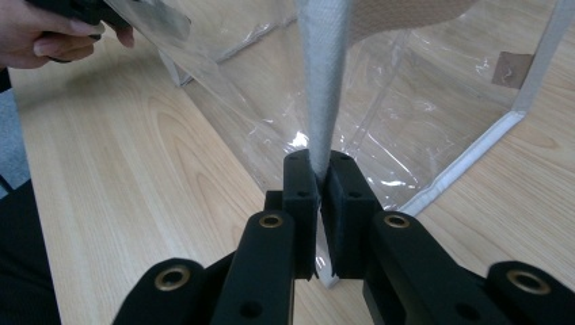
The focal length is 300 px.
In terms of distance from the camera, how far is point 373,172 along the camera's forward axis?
225mm

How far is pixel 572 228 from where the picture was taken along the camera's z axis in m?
0.185

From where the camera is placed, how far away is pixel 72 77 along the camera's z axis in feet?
1.122

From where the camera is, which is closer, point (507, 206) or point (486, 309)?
point (486, 309)

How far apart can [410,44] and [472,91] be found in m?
0.080

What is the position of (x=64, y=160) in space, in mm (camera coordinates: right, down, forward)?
(-208, -2, 273)

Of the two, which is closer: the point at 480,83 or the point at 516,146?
the point at 516,146

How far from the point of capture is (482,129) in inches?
9.14

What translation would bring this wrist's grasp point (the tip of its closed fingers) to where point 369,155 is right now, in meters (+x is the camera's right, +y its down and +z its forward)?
(0.056, -0.012, 0.121)

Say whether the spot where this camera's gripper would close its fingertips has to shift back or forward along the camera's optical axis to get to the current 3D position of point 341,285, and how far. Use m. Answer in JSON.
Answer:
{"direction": "forward", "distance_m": 0.072}

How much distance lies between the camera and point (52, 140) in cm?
29.0

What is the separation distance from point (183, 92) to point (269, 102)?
0.093 m

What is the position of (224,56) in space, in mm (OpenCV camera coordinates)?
(-69, -117, 324)

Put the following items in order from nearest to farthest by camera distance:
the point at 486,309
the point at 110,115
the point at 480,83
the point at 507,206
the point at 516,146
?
the point at 486,309 → the point at 507,206 → the point at 516,146 → the point at 480,83 → the point at 110,115

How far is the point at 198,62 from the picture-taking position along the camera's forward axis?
0.317m

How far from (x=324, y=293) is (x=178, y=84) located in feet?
0.807

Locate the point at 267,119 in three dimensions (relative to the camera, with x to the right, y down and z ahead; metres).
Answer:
(-0.017, -0.038, 0.267)

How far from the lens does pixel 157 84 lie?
1.031 ft

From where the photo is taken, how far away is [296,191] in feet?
0.266

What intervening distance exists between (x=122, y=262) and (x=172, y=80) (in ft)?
0.623

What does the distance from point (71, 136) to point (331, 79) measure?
0.309 m

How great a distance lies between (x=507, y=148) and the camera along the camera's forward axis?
220mm

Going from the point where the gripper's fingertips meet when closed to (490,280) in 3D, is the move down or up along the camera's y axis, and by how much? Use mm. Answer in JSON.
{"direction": "down", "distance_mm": 17}

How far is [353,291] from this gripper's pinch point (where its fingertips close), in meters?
0.106

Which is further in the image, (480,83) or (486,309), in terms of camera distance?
(480,83)

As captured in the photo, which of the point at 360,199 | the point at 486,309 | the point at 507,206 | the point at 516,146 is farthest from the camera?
the point at 516,146

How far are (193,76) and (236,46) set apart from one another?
0.062 meters
